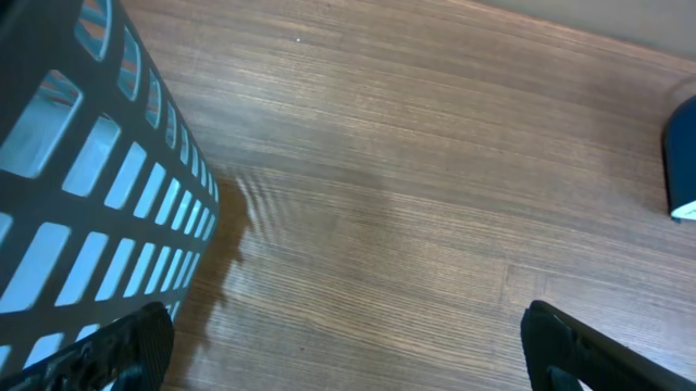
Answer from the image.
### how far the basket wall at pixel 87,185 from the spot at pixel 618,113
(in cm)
46.1

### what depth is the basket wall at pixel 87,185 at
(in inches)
4.7

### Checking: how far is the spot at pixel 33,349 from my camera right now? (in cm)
11.4

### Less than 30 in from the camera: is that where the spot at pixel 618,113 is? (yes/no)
Yes

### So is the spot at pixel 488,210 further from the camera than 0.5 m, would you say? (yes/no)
No

